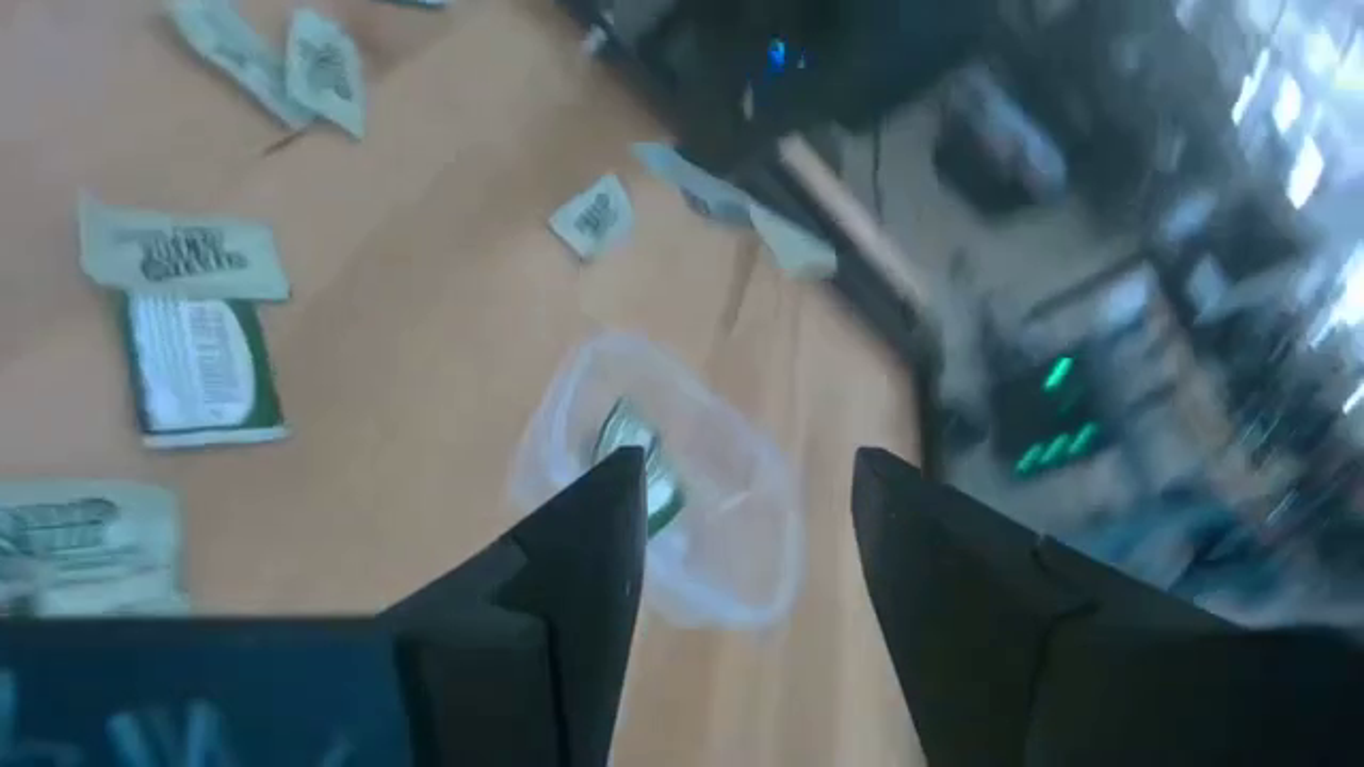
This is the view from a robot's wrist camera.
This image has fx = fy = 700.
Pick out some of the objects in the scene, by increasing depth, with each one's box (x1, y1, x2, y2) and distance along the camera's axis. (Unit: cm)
green and white packet: [0, 479, 188, 616], 18.2 cm
green and white packet: [79, 194, 290, 300], 22.5 cm
green and white packet: [119, 294, 288, 447], 22.5 cm
green and white packet: [168, 0, 313, 130], 28.3 cm
green and white packet: [286, 9, 367, 138], 31.6 cm
green and white packet: [592, 398, 686, 537], 35.3 cm
clear plastic container: [509, 332, 806, 629], 37.5 cm
green and white packet: [550, 175, 633, 262], 40.9 cm

